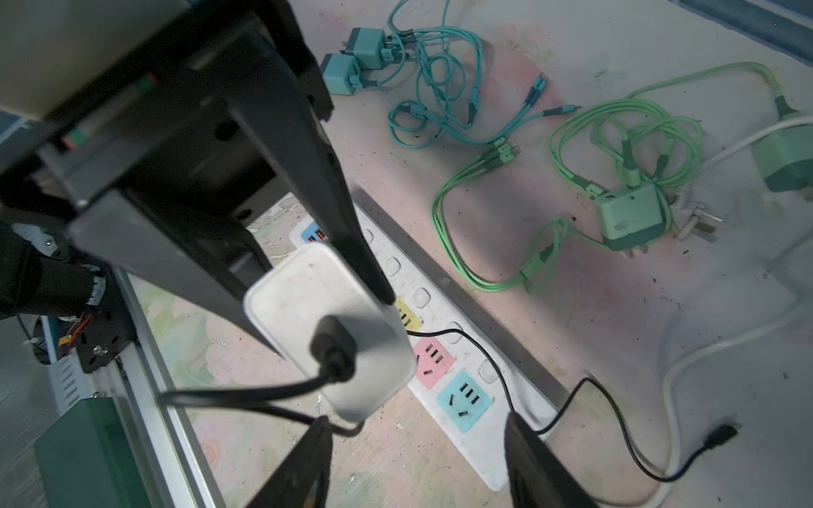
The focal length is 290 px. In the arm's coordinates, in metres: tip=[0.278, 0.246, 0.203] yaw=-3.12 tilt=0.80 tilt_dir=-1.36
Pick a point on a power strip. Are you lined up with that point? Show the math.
Power strip: at (470, 418)
Where the gripper would land if lowered straight down: (445, 390)
Gap right in the picture ≈ 0.019 m
Gap up in the picture ≈ -0.020 m
Picture right, in the arm's axes = (cos(yaw), sin(yaw)) = (cos(-3.12), sin(-3.12)) = (-1.000, -0.022)
Picture up, in the arm's axes = (-sin(yaw), cos(yaw)) = (0.022, -1.000)
Move = gap right * picture right + gap up * picture up = 0.019 * (-1.000, -0.022) + (-0.020) * (0.022, -1.000) = (-0.019, 0.020) m
Goal = tip + move = (0.278, 0.246) + (-0.019, 0.020) = (0.259, 0.266) m
Distance to move = sqrt((-0.019)^2 + 0.020^2) = 0.028 m
Lined up (within 0.02 m)? 0.028 >= 0.02, so no
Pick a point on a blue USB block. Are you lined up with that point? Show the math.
Blue USB block: at (340, 69)
Where the gripper would land if lowered straight down: (445, 390)
Gap right in the picture ≈ -0.120 m
Gap up in the picture ≈ 0.359 m
Picture right, in the arm's axes = (cos(yaw), sin(yaw)) = (cos(-3.12), sin(-3.12)) = (-1.000, -0.022)
Picture up, in the arm's axes = (-sin(yaw), cos(yaw)) = (0.022, -1.000)
Move = gap right * picture right + gap up * picture up = -0.120 * (-1.000, -0.022) + 0.359 * (0.022, -1.000) = (0.128, -0.356) m
Goal = tip + move = (0.278, 0.246) + (0.128, -0.356) = (0.406, -0.110) m
Distance to move = sqrt(0.128^2 + (-0.356)^2) = 0.378 m
Lined up (within 0.02 m)? 0.378 >= 0.02, so no
